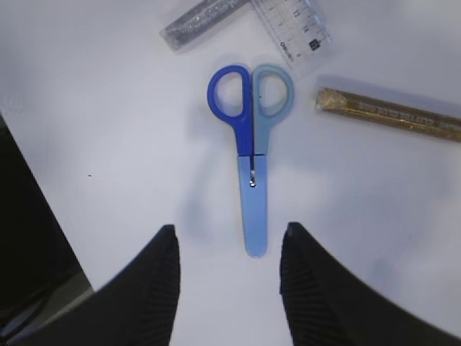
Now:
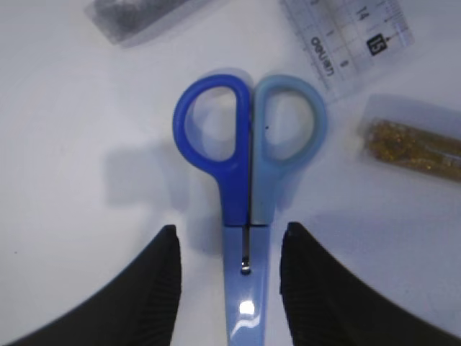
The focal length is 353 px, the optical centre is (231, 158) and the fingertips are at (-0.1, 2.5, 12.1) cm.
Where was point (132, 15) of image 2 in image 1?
[185, 34]
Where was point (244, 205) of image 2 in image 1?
[250, 142]
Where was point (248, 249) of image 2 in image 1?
[254, 170]
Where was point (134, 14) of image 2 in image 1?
[186, 34]
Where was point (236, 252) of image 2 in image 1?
[246, 171]
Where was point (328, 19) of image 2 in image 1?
[288, 32]
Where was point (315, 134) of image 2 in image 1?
[288, 99]
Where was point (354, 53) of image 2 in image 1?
[303, 49]
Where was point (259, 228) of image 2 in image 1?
[259, 156]
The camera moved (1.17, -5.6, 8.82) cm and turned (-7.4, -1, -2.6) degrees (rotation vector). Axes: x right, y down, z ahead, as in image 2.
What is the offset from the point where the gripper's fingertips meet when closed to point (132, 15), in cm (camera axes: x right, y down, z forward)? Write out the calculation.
Match in image 1: (185, 34)
Lens distortion: small
With the camera's turn undone = (185, 34) rotated by (7.4, 1, 2.6) degrees = (196, -22)
Parallax in x = 196 - 132 = 64 px
Pixels from centre = 196 - 231 = -35 px
Depth = (focal length * move right - pixels from centre * move ahead) / parallax = (353 * 1.17 - (-35) * 8.82) / 64 = (413.01 - (-308.7)) / 64 = 721.71 / 64 = 11.3 cm
Right of the camera = (x - centre x) * depth / focal length = (132 - 231) * 11.3 / 353 = -3.2 cm
Down from the camera = (y - centre y) * depth / focal length = (15 - 158) * 11.3 / 353 = -4.6 cm
Offset = (right, down, depth) - fingertips = (-3.2, -4.6, 11.3) - (-0.1, 2.5, 12.1) = (-3.1, -7.1, -0.8) cm
Is that point where the fingertips would close? no
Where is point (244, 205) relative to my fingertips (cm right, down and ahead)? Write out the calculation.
Match in image 1: (250, 142)
Lens distortion: small
With the camera's turn undone = (250, 142) rotated by (7.4, 1, 2.6) degrees = (258, 97)
Parallax in y = 97 - 205 = -108 px
Pixels from centre = 97 - 158 = -61 px
Depth = (focal length * move down - pixels from centre * move ahead) / parallax = (353 * (-5.6) - (-61) * 8.82) / (-108) = (-1976.8 - (-538.02)) / (-108) = -1438.78 / (-108) = 13.3 cm
Right of the camera = (x - centre x) * depth / focal length = (244 - 231) * 13.3 / 353 = 0.5 cm
Down from the camera = (y - centre y) * depth / focal length = (205 - 158) * 13.3 / 353 = 1.8 cm
Offset = (right, down, depth) - fingertips = (0.5, 1.8, 13.3) - (-0.1, 2.5, 12.1) = (0.6, -0.7, 1.2) cm
Is that point where the fingertips would close? maybe
